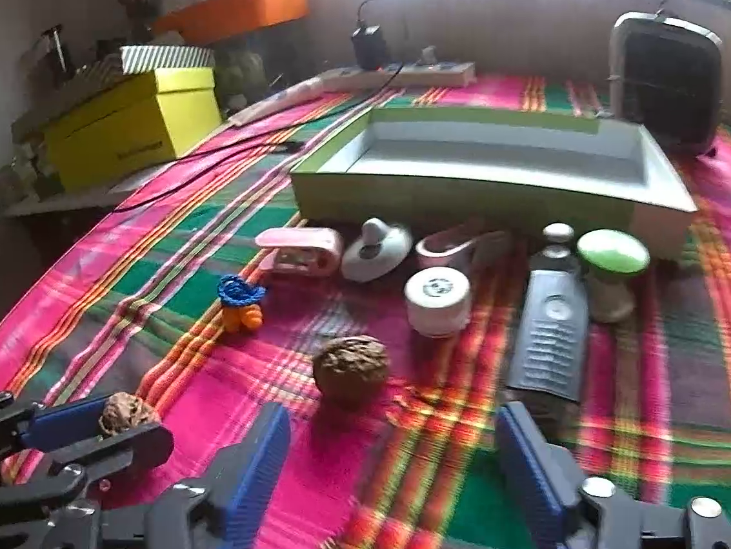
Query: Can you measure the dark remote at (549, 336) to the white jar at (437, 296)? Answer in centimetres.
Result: 5.0 cm
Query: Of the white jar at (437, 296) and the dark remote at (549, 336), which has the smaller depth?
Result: the dark remote
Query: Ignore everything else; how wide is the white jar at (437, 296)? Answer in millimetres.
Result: 28 mm
